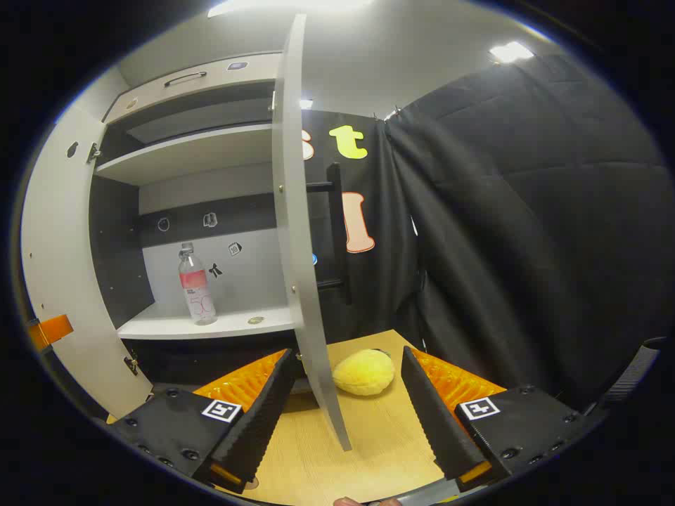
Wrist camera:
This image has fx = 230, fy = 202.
Query: Which sits in front relative to the camera, the surface at (406, 210) or the surface at (313, 415)?
Result: surface at (313, 415)
Query: Which sits in front relative to the camera, the surface at (349, 149) or the surface at (201, 355)?
Result: surface at (201, 355)
Query: Which sits in front relative to the camera, the surface at (446, 234) or the surface at (173, 197)?
Result: surface at (173, 197)
Query: distance from camera to the surface at (356, 273) in mm?
Result: 974
Query: Quick check: how far is the surface at (173, 197) from the surface at (349, 149) in mm?
Result: 865
Query: How far apart, point to point, are the surface at (356, 273) and the surface at (313, 415) in mm?
Result: 672
